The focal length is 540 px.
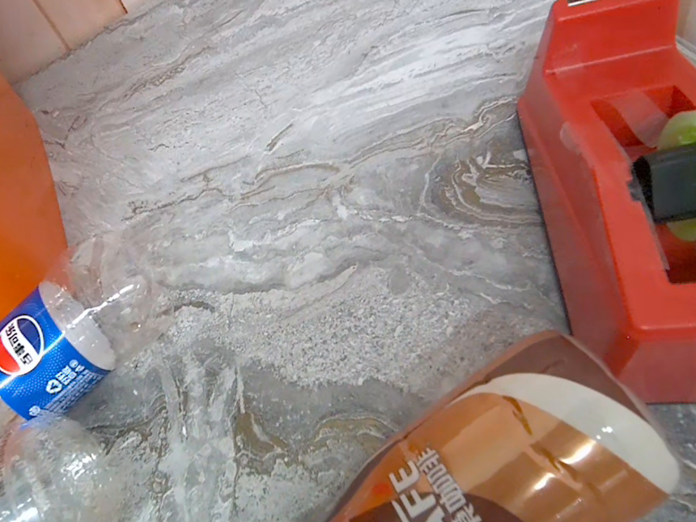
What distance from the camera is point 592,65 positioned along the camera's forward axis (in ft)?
0.852

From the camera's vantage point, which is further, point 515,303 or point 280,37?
point 280,37

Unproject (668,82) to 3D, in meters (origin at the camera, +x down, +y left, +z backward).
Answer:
(-0.066, -0.121, -0.241)

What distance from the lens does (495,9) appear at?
353 mm

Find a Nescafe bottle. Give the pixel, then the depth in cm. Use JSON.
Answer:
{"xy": [470, 500], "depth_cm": 17.4}

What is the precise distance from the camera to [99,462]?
235 mm

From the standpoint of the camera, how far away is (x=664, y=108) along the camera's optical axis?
0.245 m

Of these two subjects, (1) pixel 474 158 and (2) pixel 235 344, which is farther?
(1) pixel 474 158

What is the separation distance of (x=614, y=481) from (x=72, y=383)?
0.218 m

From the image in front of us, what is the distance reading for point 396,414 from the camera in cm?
24.8

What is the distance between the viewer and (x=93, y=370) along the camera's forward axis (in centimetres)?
24.7

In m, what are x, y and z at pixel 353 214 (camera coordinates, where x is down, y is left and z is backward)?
(-0.024, 0.000, -0.301)

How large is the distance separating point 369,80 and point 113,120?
0.630 feet

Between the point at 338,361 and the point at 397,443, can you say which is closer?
the point at 397,443

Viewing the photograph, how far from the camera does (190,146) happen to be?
35.2cm

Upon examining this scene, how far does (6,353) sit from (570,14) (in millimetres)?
286

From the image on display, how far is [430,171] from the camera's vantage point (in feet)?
1.002

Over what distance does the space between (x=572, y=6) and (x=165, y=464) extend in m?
0.265
